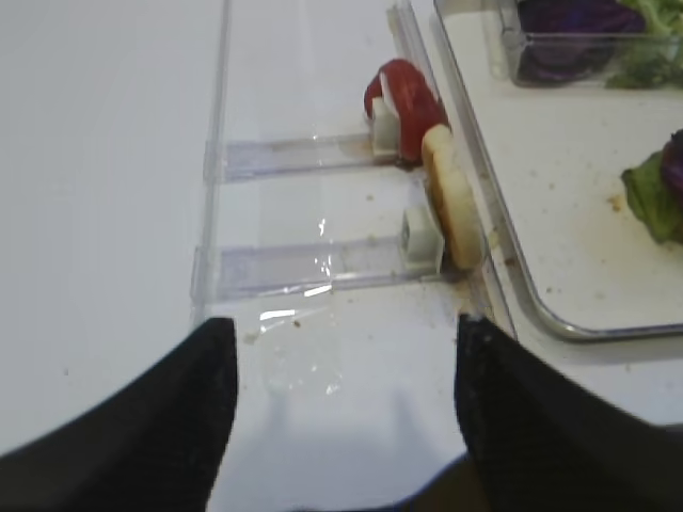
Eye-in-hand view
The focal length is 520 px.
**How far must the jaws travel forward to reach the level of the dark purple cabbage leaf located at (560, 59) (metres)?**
0.340 m

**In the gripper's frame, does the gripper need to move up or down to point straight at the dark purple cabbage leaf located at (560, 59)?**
Up

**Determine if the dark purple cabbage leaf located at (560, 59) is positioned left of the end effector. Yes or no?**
No

